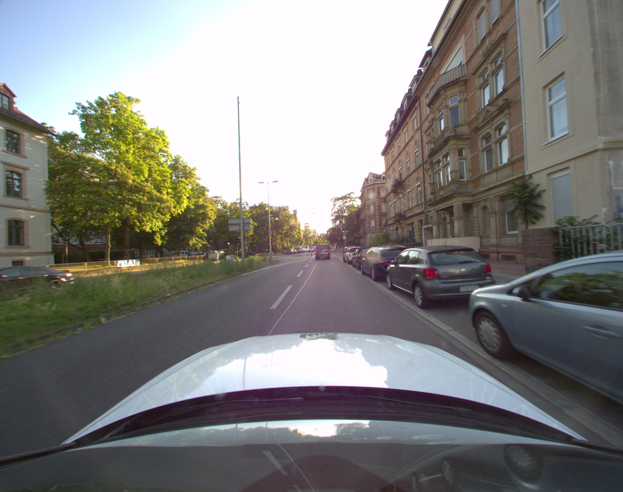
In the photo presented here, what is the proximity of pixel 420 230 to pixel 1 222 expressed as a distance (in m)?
37.2

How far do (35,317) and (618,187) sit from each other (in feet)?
54.8

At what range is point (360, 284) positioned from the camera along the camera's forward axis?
9360 mm

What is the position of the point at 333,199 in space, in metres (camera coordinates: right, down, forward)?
(5.66, -14.56, 75.99)

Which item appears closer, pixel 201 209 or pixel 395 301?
pixel 395 301

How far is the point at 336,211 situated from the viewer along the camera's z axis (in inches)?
2991

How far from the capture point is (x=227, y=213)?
46.5 metres

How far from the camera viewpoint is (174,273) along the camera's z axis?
10.2m

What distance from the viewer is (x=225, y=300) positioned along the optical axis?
7.12m

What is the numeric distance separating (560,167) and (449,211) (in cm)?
902

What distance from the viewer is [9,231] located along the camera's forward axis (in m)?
19.5

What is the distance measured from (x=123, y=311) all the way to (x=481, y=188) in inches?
690

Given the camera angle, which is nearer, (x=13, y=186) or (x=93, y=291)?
(x=93, y=291)

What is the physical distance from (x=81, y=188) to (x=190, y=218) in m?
16.1

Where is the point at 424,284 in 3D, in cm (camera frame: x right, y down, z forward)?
(245, 89, 527)

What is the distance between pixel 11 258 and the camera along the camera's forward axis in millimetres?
19590

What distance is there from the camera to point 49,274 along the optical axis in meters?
6.71

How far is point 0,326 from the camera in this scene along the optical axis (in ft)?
13.0

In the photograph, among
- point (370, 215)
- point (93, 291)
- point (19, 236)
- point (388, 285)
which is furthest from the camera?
point (370, 215)

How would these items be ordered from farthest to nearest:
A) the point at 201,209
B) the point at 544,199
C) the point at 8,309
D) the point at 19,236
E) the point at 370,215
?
the point at 370,215 → the point at 201,209 → the point at 19,236 → the point at 544,199 → the point at 8,309

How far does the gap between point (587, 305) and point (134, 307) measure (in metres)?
8.24

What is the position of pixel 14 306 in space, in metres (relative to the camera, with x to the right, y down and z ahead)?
(-6.93, 1.40, 5.36)

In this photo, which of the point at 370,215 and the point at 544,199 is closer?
the point at 544,199
